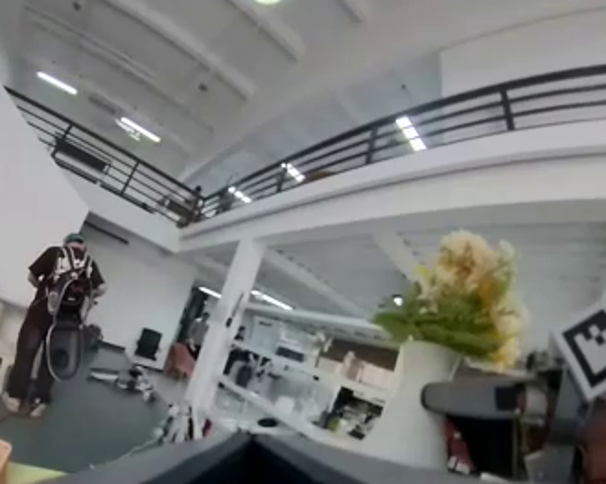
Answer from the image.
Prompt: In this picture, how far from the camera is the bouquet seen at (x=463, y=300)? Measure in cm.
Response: 24.7 centimetres.

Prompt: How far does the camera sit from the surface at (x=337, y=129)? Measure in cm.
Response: 543.6 centimetres.

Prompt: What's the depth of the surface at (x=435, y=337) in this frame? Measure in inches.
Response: 9.7 inches.

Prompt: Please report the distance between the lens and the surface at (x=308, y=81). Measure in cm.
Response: 467.9 centimetres.

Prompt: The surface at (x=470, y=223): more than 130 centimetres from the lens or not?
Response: Yes.

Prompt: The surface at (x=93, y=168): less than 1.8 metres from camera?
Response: No.

